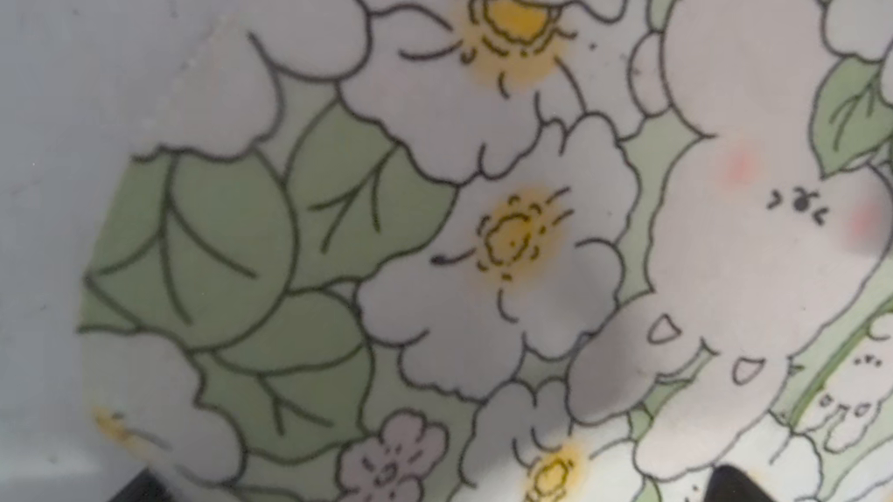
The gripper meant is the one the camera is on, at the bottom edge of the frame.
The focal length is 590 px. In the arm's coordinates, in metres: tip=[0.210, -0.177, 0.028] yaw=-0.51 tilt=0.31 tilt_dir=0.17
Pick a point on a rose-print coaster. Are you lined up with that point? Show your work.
Rose-print coaster: pixel (582, 153)
Where the gripper would land: (450, 483)
Offset right in the picture: about 0.021 m
Offset up in the picture: about 0.052 m
Picture right, in the arm's axes = (cos(yaw), sin(yaw)) = (cos(-0.51), sin(-0.51)) = (0.873, -0.488)
Picture up, in the arm's axes = (-sin(yaw), cos(yaw)) = (0.488, 0.873)
Move = offset right * picture right + offset up * picture up = 0.021 * (0.873, -0.488) + 0.052 * (0.488, 0.873) = (0.044, 0.035) m
Goal = tip + move = (0.210, -0.177) + (0.044, 0.035) = (0.254, -0.142) m
Distance to move = sqrt(0.044^2 + 0.035^2) = 0.056 m
Lined up (within 0.02 m)? 0.056 >= 0.02, so no
